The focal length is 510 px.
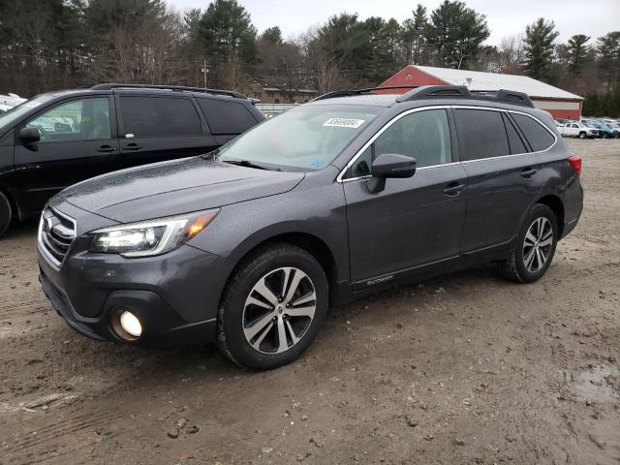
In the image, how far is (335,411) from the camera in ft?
9.37

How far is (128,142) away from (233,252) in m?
4.11

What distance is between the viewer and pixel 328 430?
8.82ft

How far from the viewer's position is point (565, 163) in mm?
4980

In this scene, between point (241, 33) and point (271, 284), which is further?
point (241, 33)

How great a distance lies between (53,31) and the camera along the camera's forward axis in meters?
46.7

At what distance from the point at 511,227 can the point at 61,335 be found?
3.74 m

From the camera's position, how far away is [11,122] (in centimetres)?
580

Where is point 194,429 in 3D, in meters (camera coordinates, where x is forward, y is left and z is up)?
(2.67, 0.60, -1.03)

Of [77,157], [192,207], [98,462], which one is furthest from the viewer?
[77,157]

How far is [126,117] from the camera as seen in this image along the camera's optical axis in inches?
251

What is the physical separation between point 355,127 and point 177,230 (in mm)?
1578

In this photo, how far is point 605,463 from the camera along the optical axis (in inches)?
99.6

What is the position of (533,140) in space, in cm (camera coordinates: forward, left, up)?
(481, -210, 86)

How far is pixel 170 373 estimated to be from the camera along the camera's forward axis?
321cm

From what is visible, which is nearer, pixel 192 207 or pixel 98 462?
pixel 98 462

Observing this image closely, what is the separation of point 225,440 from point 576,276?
13.9 ft

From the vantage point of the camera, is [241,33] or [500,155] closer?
[500,155]

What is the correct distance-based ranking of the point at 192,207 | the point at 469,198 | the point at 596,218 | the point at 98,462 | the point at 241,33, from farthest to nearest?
the point at 241,33
the point at 596,218
the point at 469,198
the point at 192,207
the point at 98,462

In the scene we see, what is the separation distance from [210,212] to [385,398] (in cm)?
147

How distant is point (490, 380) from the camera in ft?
10.6

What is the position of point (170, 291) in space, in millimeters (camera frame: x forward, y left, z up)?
(2701, 737, -309)

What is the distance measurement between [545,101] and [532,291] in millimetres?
60491
